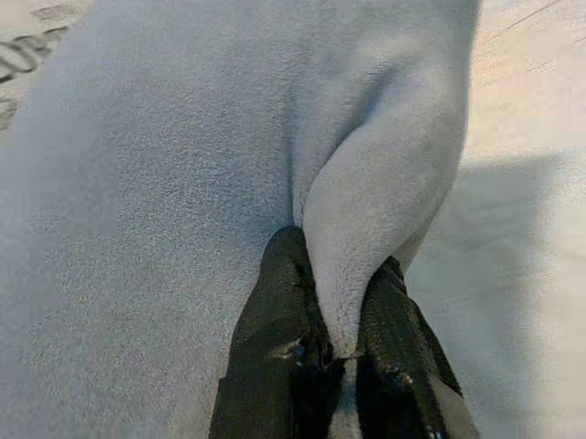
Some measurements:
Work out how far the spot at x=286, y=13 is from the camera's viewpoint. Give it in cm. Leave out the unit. 10.6
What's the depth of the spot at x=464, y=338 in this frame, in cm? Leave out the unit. 23.6
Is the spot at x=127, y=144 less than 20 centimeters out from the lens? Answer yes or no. Yes
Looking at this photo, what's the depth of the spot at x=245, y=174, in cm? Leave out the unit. 10.2
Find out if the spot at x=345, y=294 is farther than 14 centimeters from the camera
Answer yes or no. No
